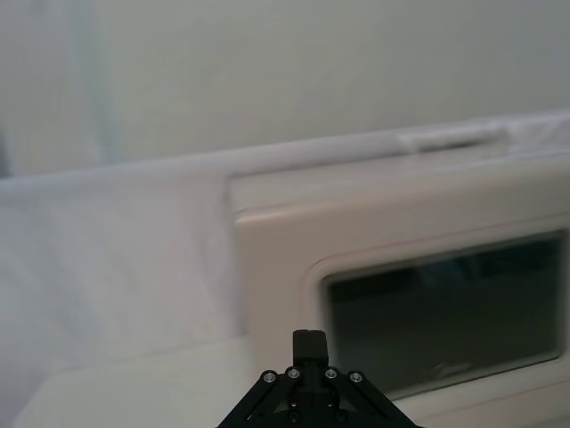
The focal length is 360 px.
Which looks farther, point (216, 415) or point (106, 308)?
point (106, 308)

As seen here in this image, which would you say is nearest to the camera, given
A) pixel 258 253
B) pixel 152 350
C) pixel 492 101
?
pixel 258 253

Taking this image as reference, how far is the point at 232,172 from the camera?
513 millimetres

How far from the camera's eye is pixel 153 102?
58.4cm

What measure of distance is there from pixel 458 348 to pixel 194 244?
369mm

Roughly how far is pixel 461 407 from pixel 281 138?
0.47 metres

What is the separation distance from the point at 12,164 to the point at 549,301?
0.73m

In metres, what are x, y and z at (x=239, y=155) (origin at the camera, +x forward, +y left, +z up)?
(0.514, 0.071, 0.085)

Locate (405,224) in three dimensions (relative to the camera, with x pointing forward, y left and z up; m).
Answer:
(0.259, -0.086, -0.007)

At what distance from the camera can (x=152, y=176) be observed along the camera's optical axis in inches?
19.26

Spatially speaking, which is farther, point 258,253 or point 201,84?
point 201,84

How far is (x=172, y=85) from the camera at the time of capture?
23.01 inches

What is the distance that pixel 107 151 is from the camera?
23.05 inches

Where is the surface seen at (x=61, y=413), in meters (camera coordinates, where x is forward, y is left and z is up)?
(0.434, 0.281, -0.247)

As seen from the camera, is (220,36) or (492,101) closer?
(220,36)

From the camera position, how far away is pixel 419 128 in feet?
1.90

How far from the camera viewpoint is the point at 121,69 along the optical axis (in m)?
0.57

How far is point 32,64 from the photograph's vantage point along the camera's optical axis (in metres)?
0.55

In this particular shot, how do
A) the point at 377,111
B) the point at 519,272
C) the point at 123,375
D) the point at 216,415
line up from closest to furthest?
the point at 519,272 → the point at 216,415 → the point at 123,375 → the point at 377,111

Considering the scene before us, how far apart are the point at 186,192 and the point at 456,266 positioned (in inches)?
14.38

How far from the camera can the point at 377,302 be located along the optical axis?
27.6 cm

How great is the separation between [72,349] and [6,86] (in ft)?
1.37

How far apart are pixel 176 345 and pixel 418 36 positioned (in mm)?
696
